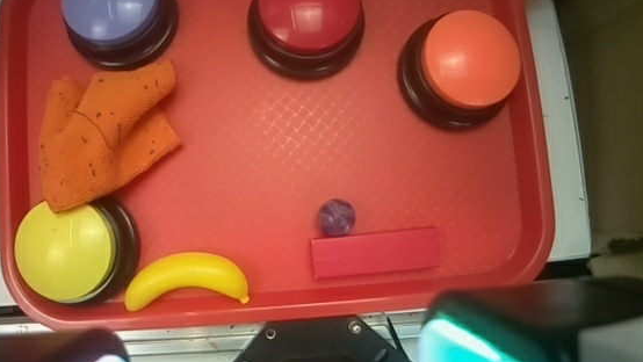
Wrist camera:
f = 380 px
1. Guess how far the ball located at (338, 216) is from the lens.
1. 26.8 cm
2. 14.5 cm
1.
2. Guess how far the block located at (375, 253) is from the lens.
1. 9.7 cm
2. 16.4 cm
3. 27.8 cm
3.
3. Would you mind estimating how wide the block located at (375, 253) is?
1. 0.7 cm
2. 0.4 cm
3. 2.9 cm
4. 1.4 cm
3.
